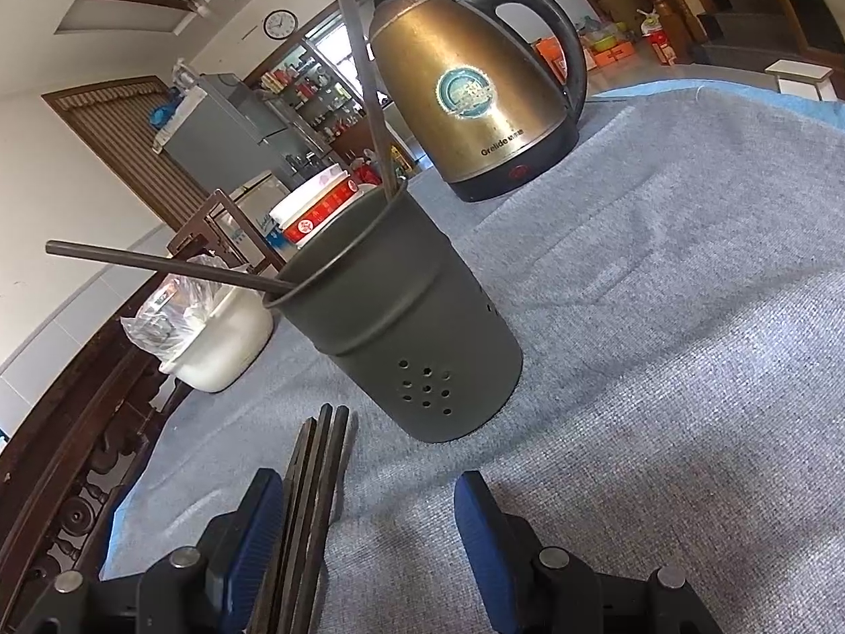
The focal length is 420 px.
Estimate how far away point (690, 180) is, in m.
0.18
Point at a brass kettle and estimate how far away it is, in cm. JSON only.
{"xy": [483, 102], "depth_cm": 29.5}
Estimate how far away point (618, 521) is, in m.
0.11
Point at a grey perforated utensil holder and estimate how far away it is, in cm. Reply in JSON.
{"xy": [385, 299], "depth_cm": 14.9}
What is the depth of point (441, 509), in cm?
16.5
